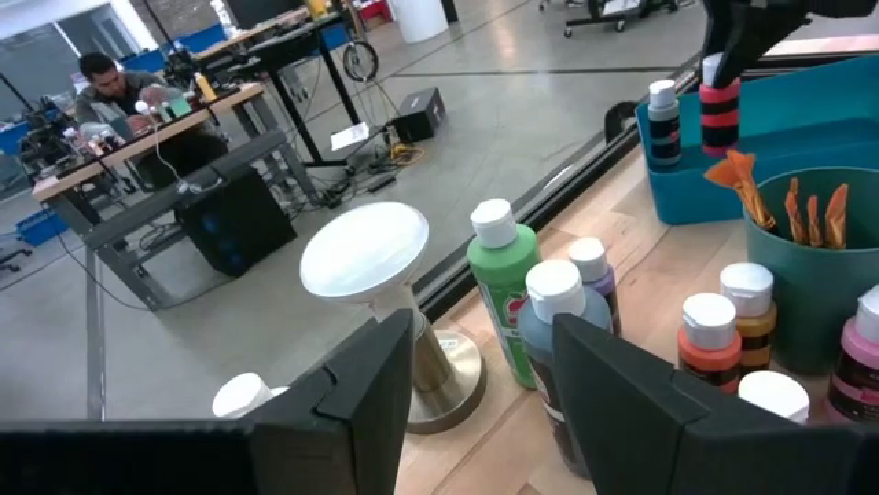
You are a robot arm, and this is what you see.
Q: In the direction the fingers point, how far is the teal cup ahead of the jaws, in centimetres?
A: 12.8
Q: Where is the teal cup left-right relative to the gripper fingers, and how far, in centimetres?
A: right: 20.1
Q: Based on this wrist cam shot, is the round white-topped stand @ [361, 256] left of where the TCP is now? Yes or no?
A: Yes
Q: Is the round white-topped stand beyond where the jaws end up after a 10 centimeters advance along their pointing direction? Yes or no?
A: Yes
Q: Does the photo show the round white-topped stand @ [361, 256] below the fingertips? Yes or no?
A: No
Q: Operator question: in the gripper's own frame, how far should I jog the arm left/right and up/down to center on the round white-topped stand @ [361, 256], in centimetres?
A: left: 6.5, down: 4.8
